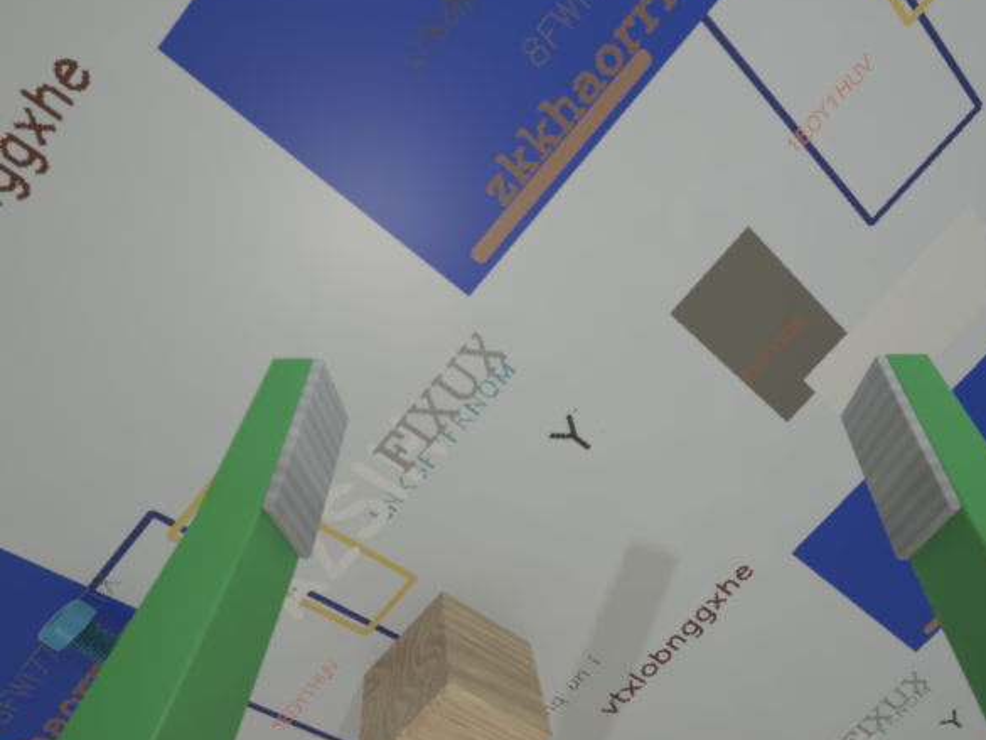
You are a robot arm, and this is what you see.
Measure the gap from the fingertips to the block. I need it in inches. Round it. 3 inches.
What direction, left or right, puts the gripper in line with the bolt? Left.
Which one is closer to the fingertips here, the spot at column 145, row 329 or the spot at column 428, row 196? The spot at column 428, row 196.
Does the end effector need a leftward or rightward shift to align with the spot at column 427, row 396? Left.
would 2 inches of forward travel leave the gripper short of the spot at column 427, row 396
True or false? False.
